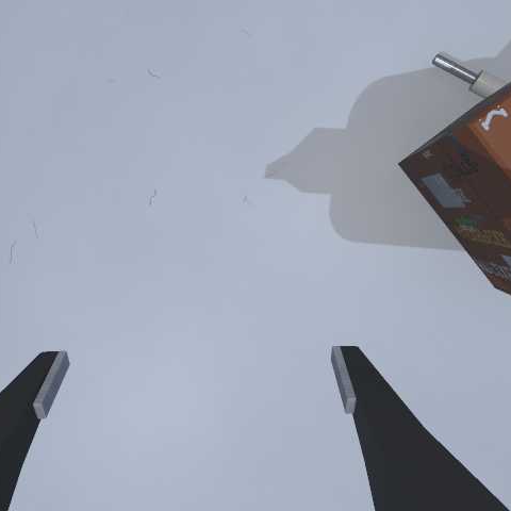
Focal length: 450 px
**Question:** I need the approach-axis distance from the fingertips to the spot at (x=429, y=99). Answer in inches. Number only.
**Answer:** 4

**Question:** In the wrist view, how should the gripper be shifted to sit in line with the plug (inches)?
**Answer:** right by 4, up by 2

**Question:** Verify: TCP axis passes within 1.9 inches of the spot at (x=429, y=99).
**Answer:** no

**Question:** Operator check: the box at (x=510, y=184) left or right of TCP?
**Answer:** right

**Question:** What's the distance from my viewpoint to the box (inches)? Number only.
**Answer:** 4

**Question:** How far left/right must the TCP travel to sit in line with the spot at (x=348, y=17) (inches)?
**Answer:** right by 2

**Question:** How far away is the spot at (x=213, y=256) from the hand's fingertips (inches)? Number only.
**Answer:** 4

